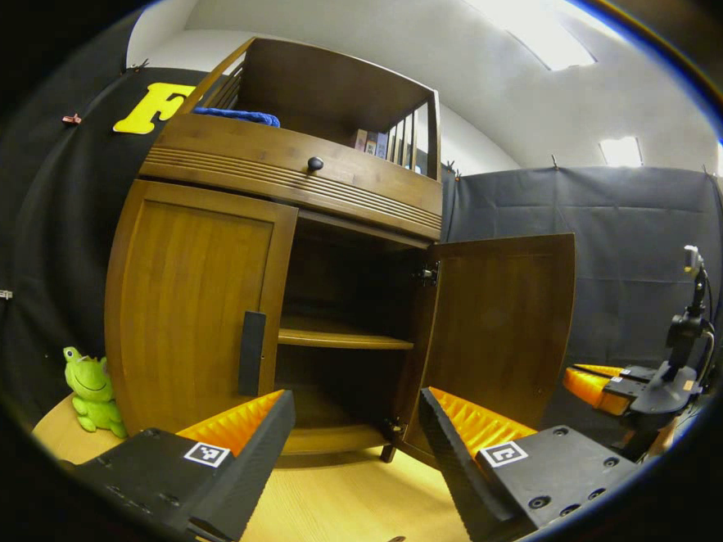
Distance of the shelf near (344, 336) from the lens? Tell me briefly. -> From the viewpoint of this photo, the shelf near (344, 336) is 48.0 centimetres away.
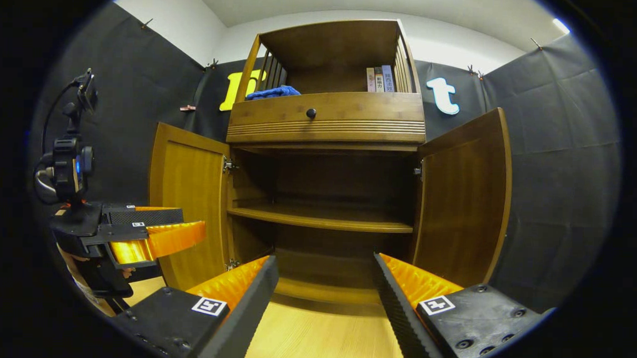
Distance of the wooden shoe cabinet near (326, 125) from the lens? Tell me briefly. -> From the viewpoint of this photo, the wooden shoe cabinet near (326, 125) is 48.9 centimetres away.
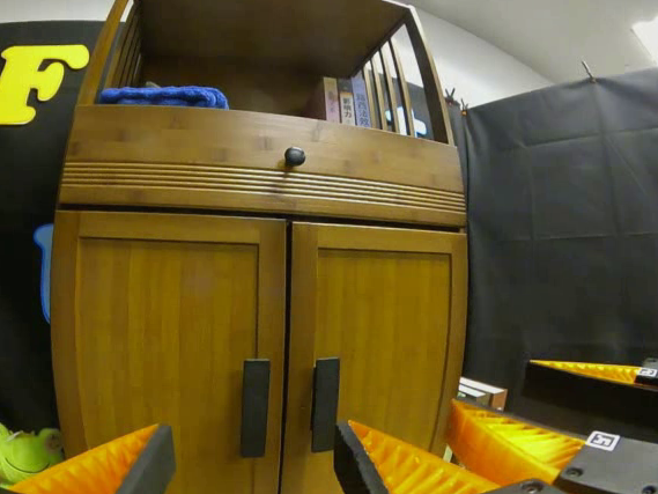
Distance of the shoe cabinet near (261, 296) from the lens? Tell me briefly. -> From the viewpoint of this photo, the shoe cabinet near (261, 296) is 43.0 centimetres away.
